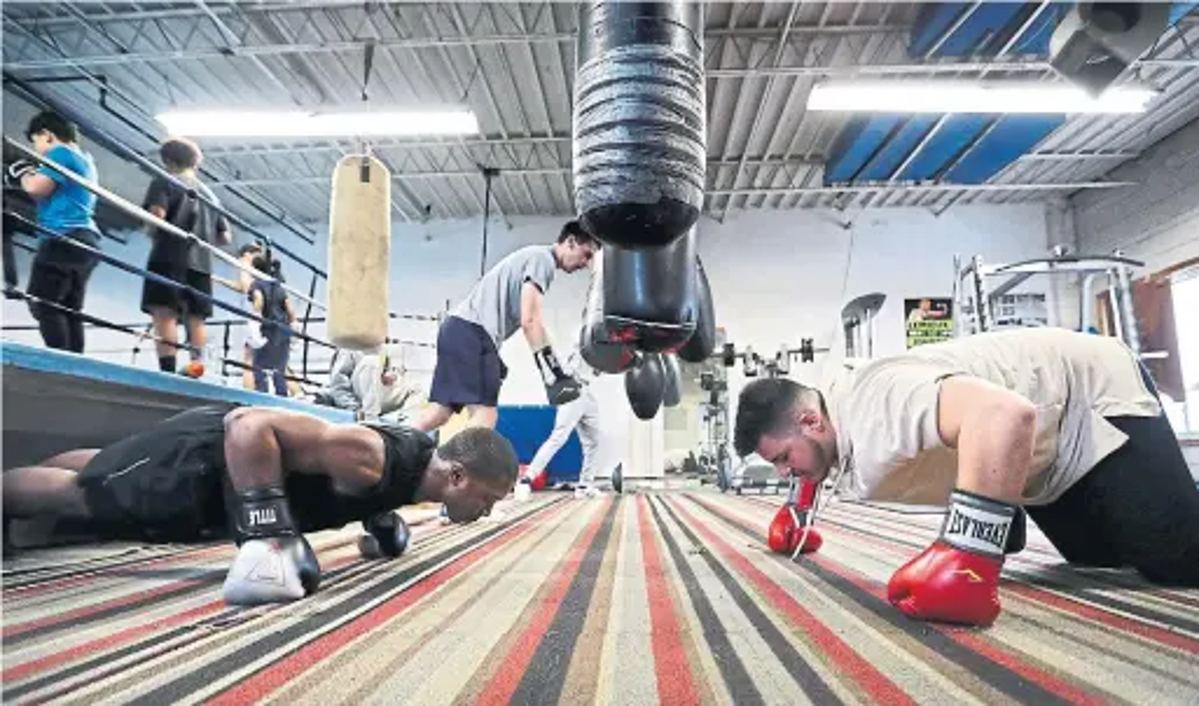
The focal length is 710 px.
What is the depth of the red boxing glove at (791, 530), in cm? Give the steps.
Opposite edges: (766, 538), (822, 538)
Physical span ≈ 14.2 cm
Apparent span = 822 − 766 = 56 px
Distance = focal length × physical span ÷ apparent span = 710 × 14.2 ÷ 56 = 180.0 cm
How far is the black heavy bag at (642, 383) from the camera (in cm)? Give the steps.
Opposite edges: (644, 353), (644, 420)
Physical span ≈ 24.2 cm
Apparent span = 420 − 353 = 67 px
Distance = focal length × physical span ÷ apparent span = 710 × 24.2 ÷ 67 = 256.4 cm
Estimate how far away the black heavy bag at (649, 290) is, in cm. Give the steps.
Opposite edges: (693, 229), (611, 340)
Physical span ≈ 23.6 cm
Apparent span = √((693 − 611)² + (340 − 229)²) = 138 px
Distance = focal length × physical span ÷ apparent span = 710 × 23.6 ÷ 138 = 121.4 cm
